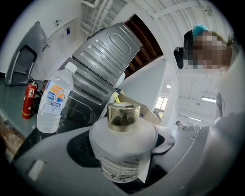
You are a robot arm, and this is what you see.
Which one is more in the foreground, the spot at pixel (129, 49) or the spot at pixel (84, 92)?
The spot at pixel (84, 92).
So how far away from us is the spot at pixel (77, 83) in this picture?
Approx. 39.1 cm.
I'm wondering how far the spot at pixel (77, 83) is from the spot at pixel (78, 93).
Approx. 7.5 cm.
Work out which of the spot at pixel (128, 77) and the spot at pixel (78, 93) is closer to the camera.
The spot at pixel (78, 93).
